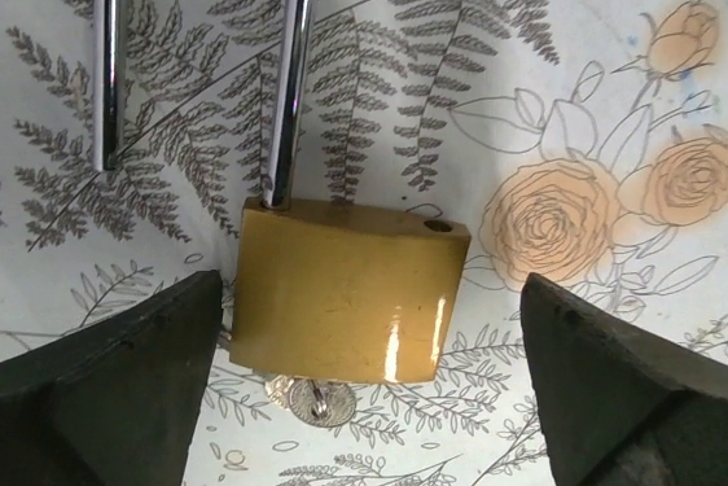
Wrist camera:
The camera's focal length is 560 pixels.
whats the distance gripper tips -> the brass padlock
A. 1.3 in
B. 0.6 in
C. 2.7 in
B
